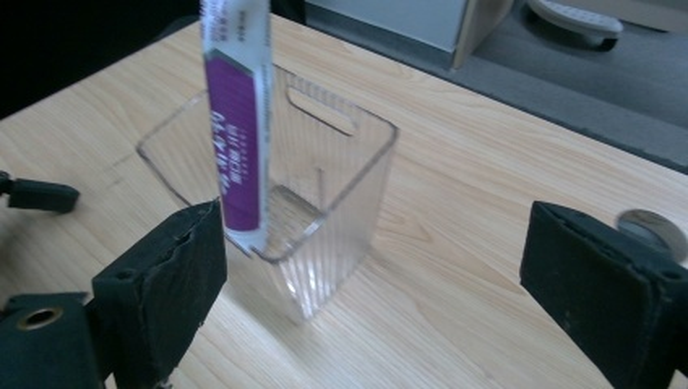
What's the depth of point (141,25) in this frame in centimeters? Roughly 135.6 cm
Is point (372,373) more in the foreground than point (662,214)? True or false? True
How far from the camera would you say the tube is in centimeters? Roughly 20.5 cm
